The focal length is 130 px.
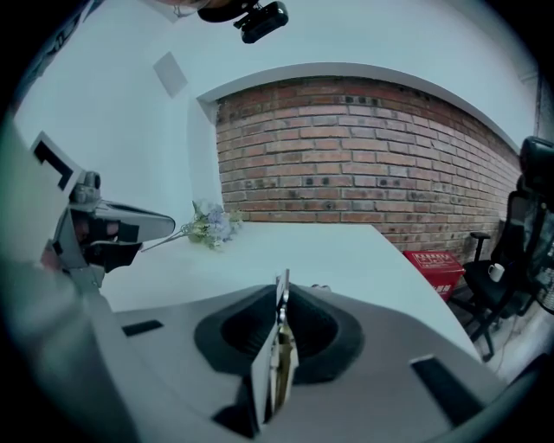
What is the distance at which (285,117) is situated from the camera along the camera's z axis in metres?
0.547

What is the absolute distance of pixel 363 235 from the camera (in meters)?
0.332

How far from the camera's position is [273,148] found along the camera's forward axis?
0.605m

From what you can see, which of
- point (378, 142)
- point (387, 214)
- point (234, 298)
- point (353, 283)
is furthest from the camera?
point (387, 214)

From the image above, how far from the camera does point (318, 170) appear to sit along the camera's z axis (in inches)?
23.15

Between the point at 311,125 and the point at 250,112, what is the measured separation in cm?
33.2

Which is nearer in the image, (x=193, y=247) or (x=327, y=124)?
(x=193, y=247)

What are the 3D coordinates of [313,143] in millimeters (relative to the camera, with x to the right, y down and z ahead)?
(159, -371, 557)

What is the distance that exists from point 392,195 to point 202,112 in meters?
1.094

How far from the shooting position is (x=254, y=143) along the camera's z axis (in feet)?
2.022

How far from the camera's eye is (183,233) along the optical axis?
0.321 m

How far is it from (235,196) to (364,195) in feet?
2.272

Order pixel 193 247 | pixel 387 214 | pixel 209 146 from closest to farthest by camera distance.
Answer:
pixel 193 247, pixel 387 214, pixel 209 146

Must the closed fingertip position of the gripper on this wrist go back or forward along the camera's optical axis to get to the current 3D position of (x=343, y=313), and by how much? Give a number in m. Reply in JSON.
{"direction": "back", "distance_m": 0.048}

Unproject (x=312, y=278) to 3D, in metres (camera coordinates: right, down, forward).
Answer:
(0.055, 0.096, 0.205)

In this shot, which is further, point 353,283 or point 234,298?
point 353,283

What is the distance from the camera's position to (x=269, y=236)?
1.232ft

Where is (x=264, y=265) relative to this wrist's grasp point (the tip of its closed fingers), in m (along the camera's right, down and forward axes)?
(-0.024, 0.034, 0.142)

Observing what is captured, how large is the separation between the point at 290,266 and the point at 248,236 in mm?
188

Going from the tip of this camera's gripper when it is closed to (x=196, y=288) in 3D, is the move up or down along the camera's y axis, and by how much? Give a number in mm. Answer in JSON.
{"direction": "down", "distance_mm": 63}

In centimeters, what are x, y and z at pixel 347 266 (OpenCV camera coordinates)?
(12.5, 8.5, 22.0)

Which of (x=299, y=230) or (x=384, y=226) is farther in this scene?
(x=384, y=226)

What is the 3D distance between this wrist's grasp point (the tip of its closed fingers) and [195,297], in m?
0.157

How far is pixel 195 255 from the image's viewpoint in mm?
288

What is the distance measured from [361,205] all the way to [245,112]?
0.783m

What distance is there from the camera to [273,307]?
0.095m

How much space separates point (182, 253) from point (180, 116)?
0.661 meters
